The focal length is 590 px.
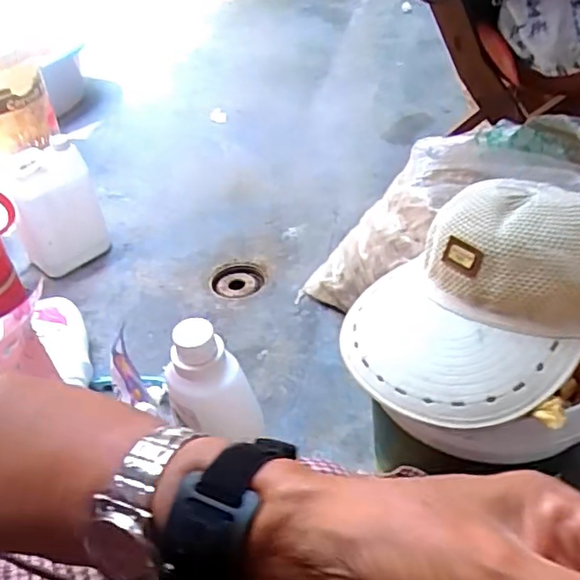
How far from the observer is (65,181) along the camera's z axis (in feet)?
3.960

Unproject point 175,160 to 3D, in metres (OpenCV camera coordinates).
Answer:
(-0.326, -0.370, 1.667)

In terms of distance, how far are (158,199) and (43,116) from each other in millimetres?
351

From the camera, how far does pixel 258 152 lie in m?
1.631

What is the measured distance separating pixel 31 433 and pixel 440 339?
1.335 ft

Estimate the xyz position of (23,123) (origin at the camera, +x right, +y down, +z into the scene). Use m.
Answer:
(-0.669, -0.417, 1.451)

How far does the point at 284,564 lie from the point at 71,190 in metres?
1.154

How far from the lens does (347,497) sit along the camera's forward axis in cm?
20.5

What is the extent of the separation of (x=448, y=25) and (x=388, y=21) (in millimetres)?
1499

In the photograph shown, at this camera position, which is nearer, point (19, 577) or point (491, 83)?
point (19, 577)

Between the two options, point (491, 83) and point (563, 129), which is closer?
point (563, 129)

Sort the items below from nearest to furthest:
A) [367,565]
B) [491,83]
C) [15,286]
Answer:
[367,565]
[491,83]
[15,286]

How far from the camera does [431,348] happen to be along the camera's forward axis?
576mm

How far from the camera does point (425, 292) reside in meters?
0.616

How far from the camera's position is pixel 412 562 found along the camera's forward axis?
0.591 feet

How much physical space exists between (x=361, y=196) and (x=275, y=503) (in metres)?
1.115

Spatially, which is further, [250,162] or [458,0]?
[250,162]

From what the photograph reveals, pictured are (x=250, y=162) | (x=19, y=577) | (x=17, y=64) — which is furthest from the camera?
(x=250, y=162)

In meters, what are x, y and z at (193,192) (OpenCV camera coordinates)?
(-0.252, -0.255, 1.532)

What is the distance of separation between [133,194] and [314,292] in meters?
0.669

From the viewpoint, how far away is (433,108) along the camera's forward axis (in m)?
1.539

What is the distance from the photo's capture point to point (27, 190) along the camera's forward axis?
3.891 feet

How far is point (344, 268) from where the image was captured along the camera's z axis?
996 mm
